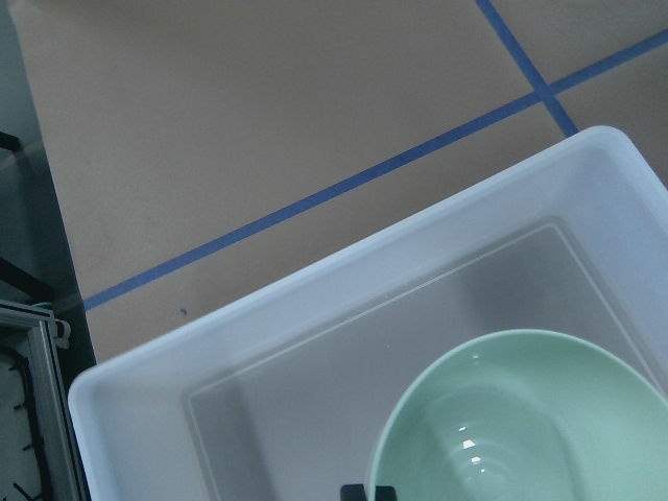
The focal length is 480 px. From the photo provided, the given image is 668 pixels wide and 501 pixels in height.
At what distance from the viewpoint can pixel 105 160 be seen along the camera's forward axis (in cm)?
42.8

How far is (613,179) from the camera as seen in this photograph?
0.276 meters

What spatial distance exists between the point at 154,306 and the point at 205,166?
0.401 ft

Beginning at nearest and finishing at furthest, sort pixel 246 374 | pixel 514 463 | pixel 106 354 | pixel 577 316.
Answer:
pixel 514 463
pixel 577 316
pixel 246 374
pixel 106 354

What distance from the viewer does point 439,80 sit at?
392 mm

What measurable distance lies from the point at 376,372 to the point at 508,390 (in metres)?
0.126

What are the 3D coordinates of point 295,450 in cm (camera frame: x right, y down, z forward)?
(-2.5, 13.2, 32.3)

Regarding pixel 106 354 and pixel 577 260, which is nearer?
pixel 577 260

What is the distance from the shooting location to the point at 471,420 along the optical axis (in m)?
0.224

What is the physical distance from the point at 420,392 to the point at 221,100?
32.6 cm

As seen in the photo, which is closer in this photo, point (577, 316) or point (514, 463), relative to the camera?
point (514, 463)

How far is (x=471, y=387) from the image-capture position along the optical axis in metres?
0.218

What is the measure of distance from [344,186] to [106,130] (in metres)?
0.230

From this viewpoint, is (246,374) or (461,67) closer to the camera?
(246,374)

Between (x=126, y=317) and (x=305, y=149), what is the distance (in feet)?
0.636

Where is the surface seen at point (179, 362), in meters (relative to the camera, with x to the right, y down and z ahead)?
(-0.107, 0.076, 0.335)

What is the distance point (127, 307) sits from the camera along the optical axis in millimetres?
380

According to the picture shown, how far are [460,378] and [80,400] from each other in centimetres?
20.3

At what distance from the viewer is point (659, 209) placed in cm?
25.0

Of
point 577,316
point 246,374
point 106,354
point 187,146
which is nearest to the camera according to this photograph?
point 577,316

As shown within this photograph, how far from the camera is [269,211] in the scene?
38.4 cm

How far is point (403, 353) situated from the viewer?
331 millimetres

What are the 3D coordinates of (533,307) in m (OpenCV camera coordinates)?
(0.134, 0.037, 0.326)
